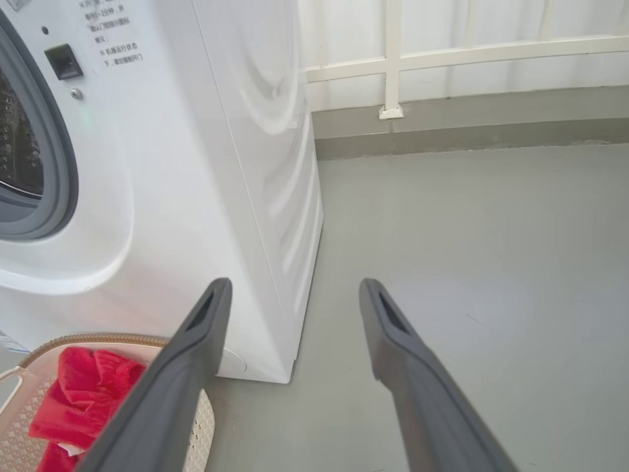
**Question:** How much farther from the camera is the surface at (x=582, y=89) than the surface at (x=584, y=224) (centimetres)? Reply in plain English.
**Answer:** I'd say 36.3 cm.

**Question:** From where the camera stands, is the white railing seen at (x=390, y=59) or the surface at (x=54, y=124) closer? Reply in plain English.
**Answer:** The surface at (x=54, y=124) is nearer the lens.

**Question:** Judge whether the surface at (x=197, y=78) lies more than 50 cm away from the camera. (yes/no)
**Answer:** no

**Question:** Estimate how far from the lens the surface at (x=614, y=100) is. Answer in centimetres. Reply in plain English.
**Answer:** Roughly 95.7 cm.

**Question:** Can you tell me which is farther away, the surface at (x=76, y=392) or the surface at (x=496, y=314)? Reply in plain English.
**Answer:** The surface at (x=496, y=314) is farther.

